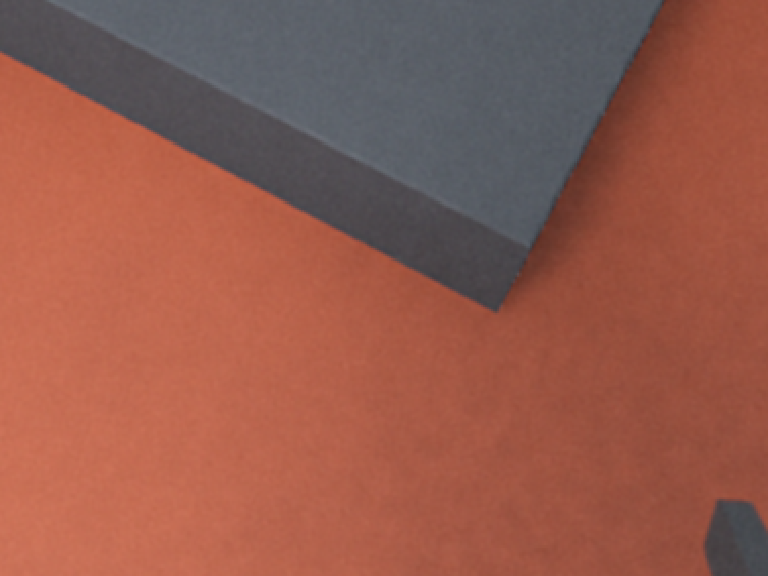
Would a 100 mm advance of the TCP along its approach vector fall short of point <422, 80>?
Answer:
Yes
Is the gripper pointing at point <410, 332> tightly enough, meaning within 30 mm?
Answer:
No
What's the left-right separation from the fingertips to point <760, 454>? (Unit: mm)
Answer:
100 mm right
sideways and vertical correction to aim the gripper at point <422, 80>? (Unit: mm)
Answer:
15 mm right, 1 mm up
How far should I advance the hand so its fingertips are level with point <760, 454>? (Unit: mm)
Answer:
107 mm
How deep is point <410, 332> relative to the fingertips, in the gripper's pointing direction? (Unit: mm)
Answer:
125 mm
